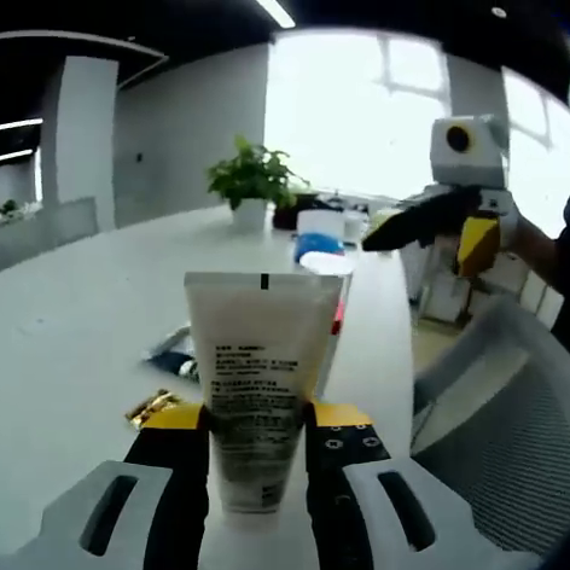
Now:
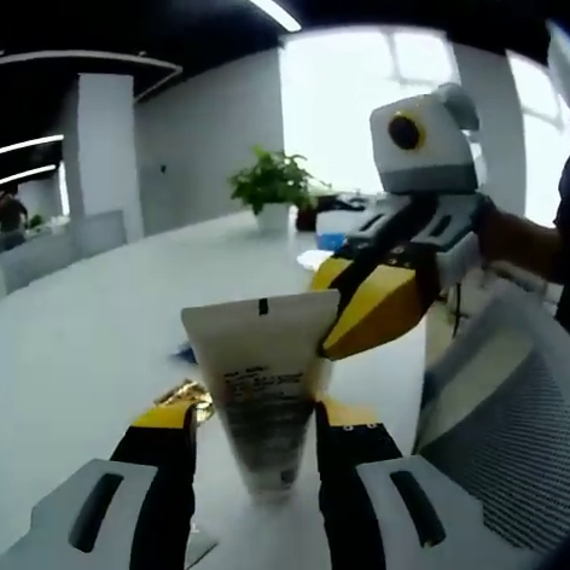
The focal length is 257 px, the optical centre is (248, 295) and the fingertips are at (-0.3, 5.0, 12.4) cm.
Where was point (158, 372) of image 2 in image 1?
[131, 380]
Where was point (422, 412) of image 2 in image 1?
[411, 419]
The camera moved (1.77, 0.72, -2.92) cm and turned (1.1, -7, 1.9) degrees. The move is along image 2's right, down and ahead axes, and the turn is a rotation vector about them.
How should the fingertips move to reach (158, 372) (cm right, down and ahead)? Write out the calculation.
Match in image 1: (131, 380)
Lens distortion: too large to triangulate
Estimated depth ≈ 32.5 cm
Right of the camera ≈ -12.2 cm
Down from the camera ≈ 10.6 cm
From the fingertips = (right, down, depth) - fingertips = (-12.2, 10.6, 32.5) - (-0.3, 5.0, 12.4) = (-11.9, 5.6, 20.1) cm
If I closed now, would that point be between the fingertips? no
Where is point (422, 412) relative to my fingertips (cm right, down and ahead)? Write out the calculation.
Match in image 1: (411, 419)
Lens distortion: noticeable, but triangulation still works here
With the camera's turn undone = (411, 419) rotated by (-1.1, 7, -1.9) degrees = (466, 431)
Disparity in x = 466 - 422 = 44 px
Pixels from centre = 466 - 248 = 218 px
Depth = (focal length * move right - pixels from centre * move ahead) / disparity = (257 * 1.77 - 218 * (-2.92)) / 44 = (454.89 - (-636.56)) / 44 = 1091.45 / 44 = 24.8 cm
Right of the camera ≈ 22.3 cm
Down from the camera ≈ 15.1 cm
From the fingertips = (right, down, depth) - fingertips = (22.3, 15.1, 24.8) - (-0.3, 5.0, 12.4) = (22.6, 10.1, 12.4) cm
If I closed now, would that point be between the fingertips? no
